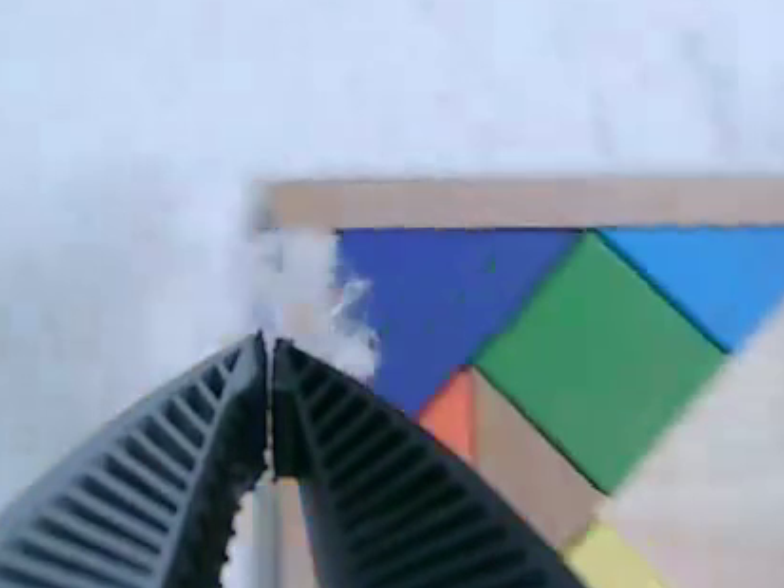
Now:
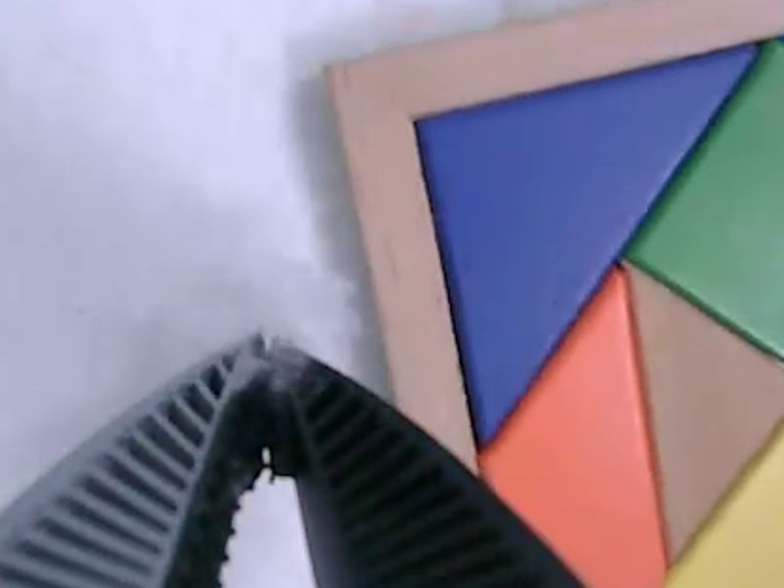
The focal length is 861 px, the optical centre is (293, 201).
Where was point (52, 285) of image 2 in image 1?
hidden
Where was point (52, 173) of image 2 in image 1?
[150, 339]
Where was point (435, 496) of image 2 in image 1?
on the gripper
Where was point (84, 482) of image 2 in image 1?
on the gripper
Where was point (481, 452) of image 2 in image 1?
hidden
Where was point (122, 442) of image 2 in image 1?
on the gripper
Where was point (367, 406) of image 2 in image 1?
on the gripper
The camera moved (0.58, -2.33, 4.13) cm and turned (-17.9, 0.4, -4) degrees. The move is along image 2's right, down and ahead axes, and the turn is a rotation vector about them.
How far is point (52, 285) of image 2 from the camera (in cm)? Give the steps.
Same point in image 1: hidden, so can't triangulate
Depth ≈ 12.4 cm
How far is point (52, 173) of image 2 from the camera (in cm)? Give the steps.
Same point in image 1: (150, 339)
Lens distortion: small
Without the rotation = (150, 339) rotated by (17.9, -0.4, 4) degrees = (144, 57)
Parallax in y = 57 - 173 = -116 px
Pixels from centre = 57 - 201 = -144 px
Depth = (focal length × move down - pixels from centre × move ahead) / parallax = (861 × (-2.33) - (-144) × 4.13) / (-116) = (-2006.13 - (-594.72)) / (-116) = -1411.41 / (-116) = 12.2 cm
